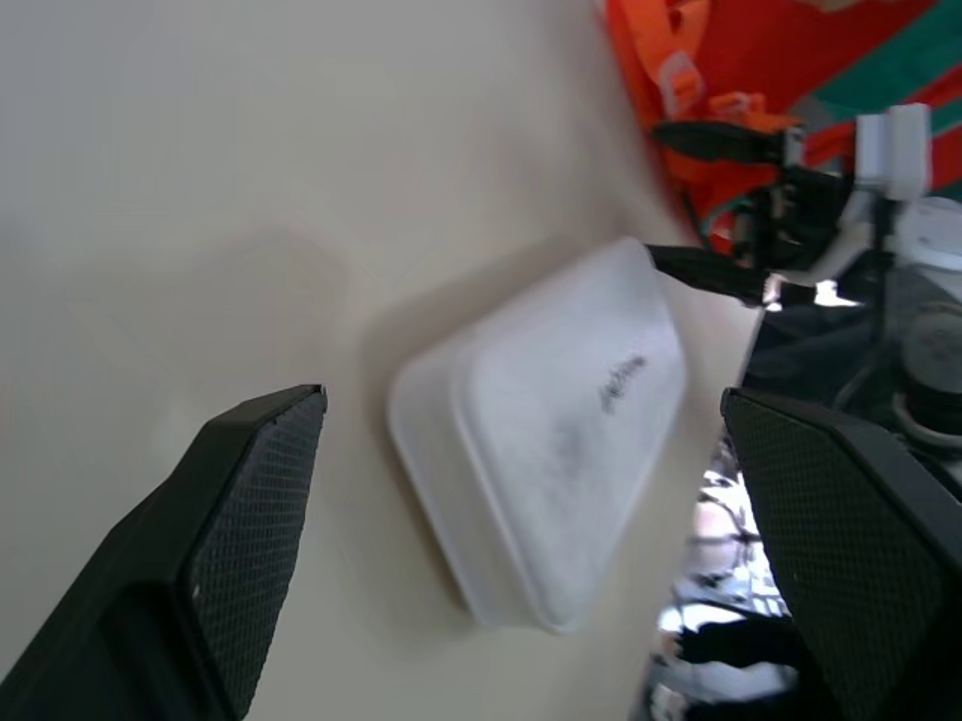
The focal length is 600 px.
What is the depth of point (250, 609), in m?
0.071
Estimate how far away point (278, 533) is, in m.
0.081
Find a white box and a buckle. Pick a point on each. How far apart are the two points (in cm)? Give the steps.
White box: at (532, 421), depth: about 18.4 cm
Buckle: at (680, 78), depth: about 39.1 cm
Gap across the image: about 23.8 cm
Depth gap = 39.1 - 18.4 = 20.7 cm
Distance = sqrt(gap across the image^2 + depth gap^2) = sqrt(23.8^2 + 20.7^2) = 31.5 cm
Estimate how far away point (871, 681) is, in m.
0.065
